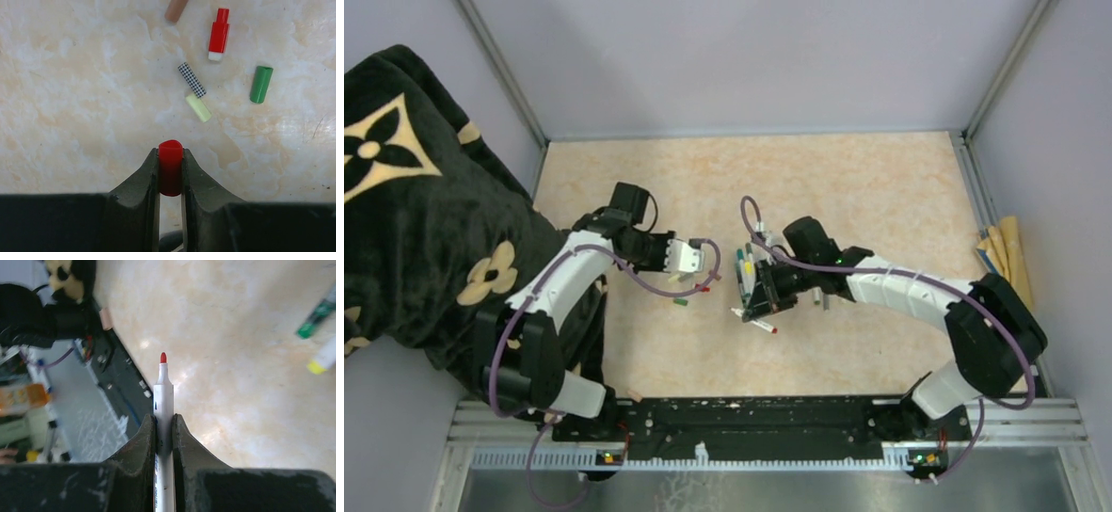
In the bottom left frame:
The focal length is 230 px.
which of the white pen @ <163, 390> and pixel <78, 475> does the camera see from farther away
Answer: the white pen @ <163, 390>
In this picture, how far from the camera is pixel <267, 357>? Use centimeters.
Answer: 19.1 cm
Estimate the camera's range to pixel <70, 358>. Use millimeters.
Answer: 534 mm
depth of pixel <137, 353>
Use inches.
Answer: 13.2 in
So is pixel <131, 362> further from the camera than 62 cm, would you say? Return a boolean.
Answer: false
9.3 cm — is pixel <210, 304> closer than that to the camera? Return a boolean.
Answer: false
